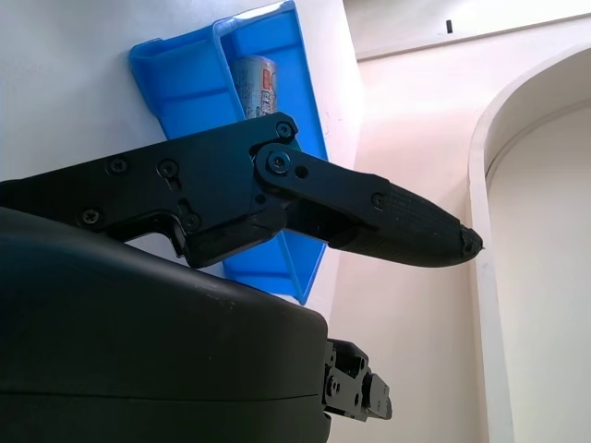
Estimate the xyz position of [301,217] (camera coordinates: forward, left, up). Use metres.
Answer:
(0.091, 0.000, 0.001)

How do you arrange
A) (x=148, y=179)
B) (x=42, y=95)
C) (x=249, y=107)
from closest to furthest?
(x=148, y=179), (x=42, y=95), (x=249, y=107)

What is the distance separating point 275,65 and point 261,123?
26.2cm

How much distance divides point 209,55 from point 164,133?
0.224 feet

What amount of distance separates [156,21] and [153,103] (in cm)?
5.9

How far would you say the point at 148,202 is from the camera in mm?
75

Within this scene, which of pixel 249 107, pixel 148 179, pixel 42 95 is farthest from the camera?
pixel 249 107

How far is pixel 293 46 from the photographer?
32.3 centimetres

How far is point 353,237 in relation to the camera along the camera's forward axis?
0.09 m

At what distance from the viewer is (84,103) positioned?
193mm

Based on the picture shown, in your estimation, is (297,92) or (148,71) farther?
(297,92)

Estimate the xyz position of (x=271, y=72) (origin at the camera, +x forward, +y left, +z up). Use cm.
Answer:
(31.5, 2.7, 13.0)

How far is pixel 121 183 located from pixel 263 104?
25.0 centimetres

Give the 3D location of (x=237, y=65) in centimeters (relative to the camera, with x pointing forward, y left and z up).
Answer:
(30.4, 5.5, 13.2)

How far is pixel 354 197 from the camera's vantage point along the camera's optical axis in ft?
0.29

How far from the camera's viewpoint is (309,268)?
336 mm

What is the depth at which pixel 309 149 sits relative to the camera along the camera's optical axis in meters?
0.38

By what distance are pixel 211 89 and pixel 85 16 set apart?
0.07 meters

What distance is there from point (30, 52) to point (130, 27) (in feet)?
0.23

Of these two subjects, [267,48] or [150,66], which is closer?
[150,66]

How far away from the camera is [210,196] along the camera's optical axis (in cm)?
7.9

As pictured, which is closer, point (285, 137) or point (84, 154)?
point (285, 137)

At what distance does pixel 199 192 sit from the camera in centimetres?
7.8
